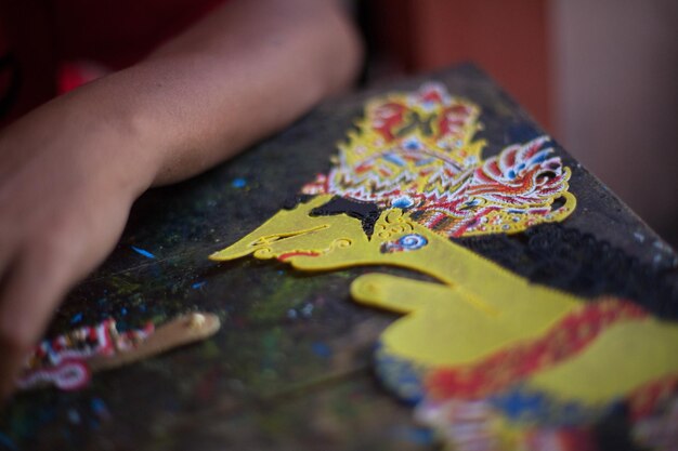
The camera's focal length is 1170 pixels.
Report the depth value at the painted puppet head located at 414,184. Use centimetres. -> 57.4 centimetres
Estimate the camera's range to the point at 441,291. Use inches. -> 19.1 inches
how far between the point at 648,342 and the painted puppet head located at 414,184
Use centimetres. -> 16.6 centimetres
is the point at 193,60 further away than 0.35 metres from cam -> yes
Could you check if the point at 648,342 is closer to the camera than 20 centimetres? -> no
